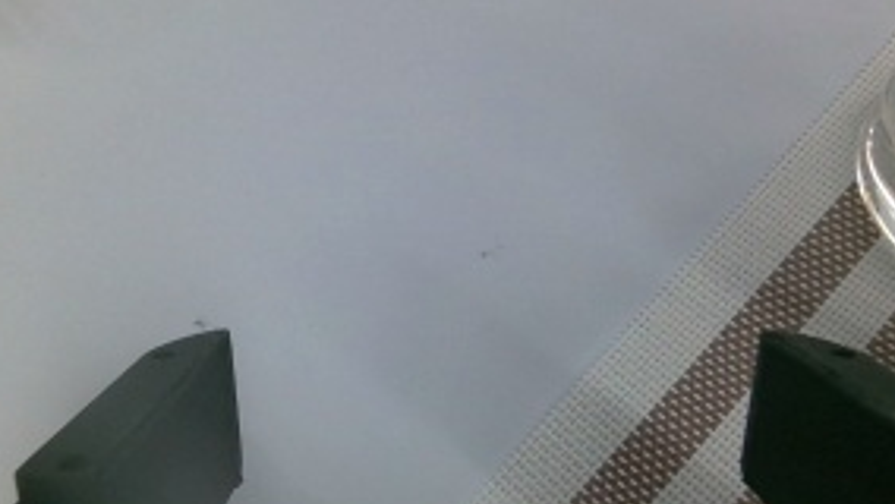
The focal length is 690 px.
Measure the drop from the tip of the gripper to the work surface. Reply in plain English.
The tips are 3.6 cm up.
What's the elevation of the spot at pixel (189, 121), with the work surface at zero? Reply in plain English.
Its height is 0.0 cm.
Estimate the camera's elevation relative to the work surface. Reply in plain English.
It's 14.5 cm up.
